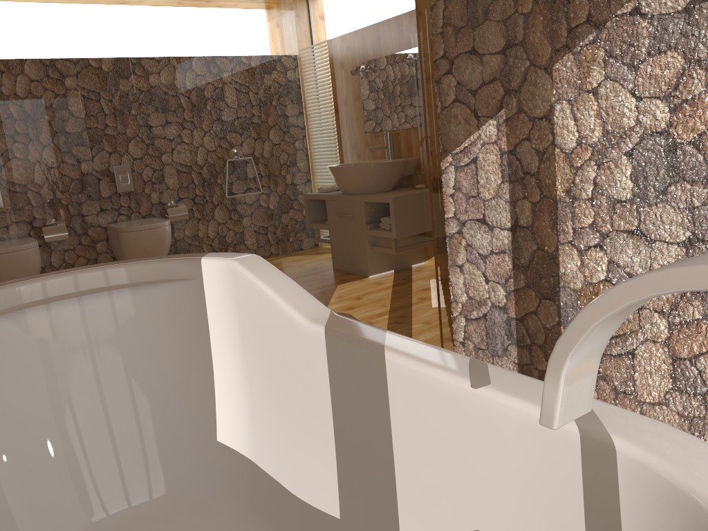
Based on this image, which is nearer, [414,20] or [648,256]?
[648,256]

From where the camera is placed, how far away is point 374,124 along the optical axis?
15.3 feet

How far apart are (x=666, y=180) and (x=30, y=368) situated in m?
1.72

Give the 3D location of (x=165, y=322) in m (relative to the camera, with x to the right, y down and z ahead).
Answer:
(-0.51, 0.16, 1.67)

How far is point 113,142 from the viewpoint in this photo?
456 cm

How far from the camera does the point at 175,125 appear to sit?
15.8 feet

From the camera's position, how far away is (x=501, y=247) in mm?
2173

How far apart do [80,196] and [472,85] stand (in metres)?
3.36

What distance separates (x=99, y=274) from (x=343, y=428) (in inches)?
33.0

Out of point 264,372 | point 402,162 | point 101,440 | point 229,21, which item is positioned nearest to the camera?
point 264,372

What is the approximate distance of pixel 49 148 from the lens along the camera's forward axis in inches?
170

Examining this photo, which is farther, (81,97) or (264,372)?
(81,97)

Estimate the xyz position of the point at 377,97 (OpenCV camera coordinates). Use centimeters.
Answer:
(17, -125, 458)

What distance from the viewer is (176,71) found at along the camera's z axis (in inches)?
188

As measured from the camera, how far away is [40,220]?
14.3 ft

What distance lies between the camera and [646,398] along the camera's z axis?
1.82 meters

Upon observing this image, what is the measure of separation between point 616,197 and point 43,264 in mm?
3974

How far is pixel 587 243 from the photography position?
6.17ft

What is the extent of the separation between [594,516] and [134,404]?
1.27 metres

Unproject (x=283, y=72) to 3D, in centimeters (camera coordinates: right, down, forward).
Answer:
(-60, -166, 528)

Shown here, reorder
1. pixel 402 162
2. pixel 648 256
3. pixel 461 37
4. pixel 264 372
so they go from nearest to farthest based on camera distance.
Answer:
pixel 264 372 → pixel 648 256 → pixel 461 37 → pixel 402 162

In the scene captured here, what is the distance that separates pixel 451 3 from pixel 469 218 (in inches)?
29.7

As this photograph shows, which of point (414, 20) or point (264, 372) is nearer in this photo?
point (264, 372)
